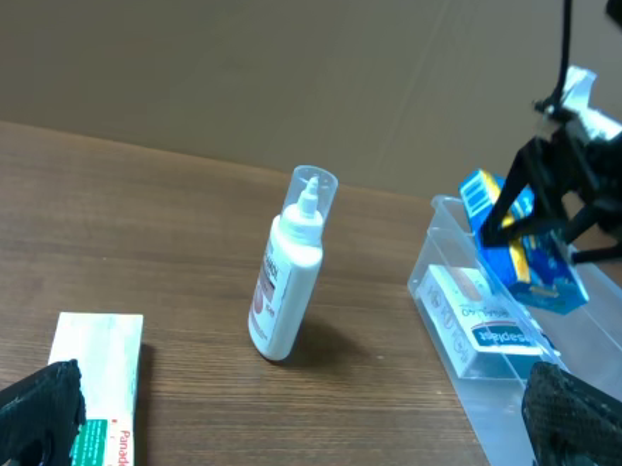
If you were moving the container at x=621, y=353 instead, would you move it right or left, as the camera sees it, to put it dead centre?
left
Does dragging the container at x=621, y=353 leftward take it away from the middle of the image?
no
